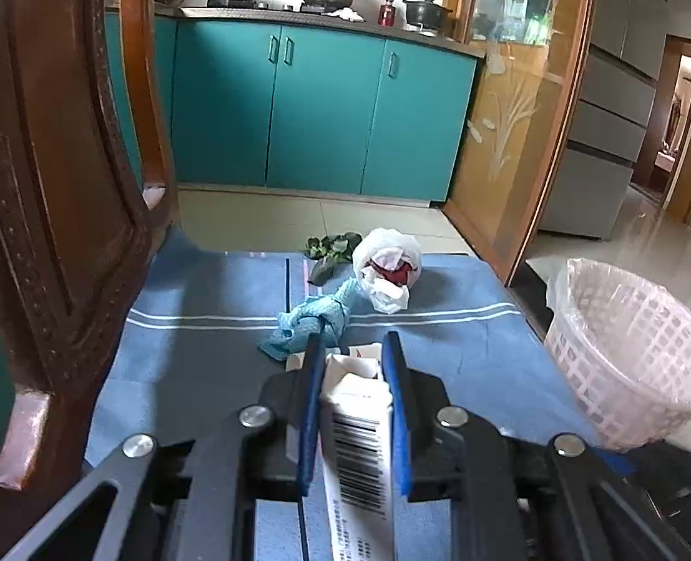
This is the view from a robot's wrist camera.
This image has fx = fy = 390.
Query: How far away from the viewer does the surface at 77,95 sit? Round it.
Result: 19 cm
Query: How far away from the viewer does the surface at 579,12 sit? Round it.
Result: 78 cm
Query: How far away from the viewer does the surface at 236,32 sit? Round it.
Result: 120 cm
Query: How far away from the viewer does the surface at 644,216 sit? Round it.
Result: 256 cm
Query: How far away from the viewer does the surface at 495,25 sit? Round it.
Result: 130 cm
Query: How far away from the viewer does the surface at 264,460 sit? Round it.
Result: 7 cm
